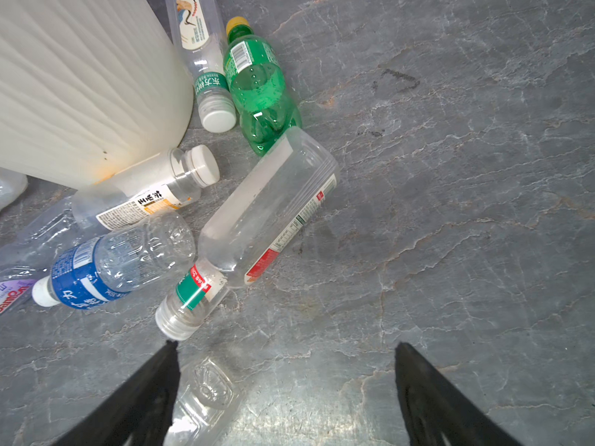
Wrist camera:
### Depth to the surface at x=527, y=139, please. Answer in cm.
I'd estimate 25 cm.

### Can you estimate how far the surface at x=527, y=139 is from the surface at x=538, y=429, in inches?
Estimated: 9 in.

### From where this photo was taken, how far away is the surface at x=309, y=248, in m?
It's roughly 0.26 m from the lens.

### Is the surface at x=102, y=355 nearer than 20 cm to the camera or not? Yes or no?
No.

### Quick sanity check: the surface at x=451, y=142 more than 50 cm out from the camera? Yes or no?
No.

